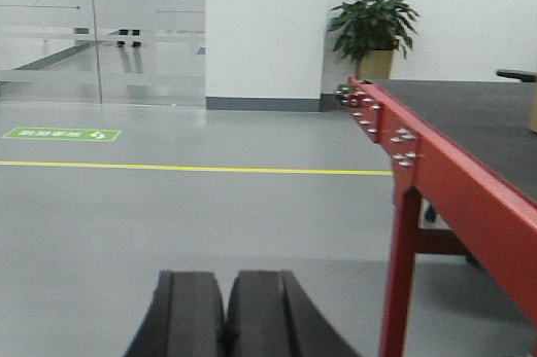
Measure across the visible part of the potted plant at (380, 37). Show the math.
Physical span ≈ 61.6 cm
Endpoints: (328, 29), (412, 42)
Span in pixels = √((412 - 328)² + (42 - 29)²) = 85 px
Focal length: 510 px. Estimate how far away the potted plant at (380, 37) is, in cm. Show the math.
Distance = focal length × physical span / span in pixels = 510 × 61.6 / 85 = 369.6 cm
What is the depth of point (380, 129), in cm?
118.3
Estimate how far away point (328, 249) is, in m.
1.983
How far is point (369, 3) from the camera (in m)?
3.780
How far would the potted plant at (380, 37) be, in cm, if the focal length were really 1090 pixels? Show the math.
Distance = focal length × physical span / span in pixels = 1090 × 61.6 / 85 = 789.9 cm
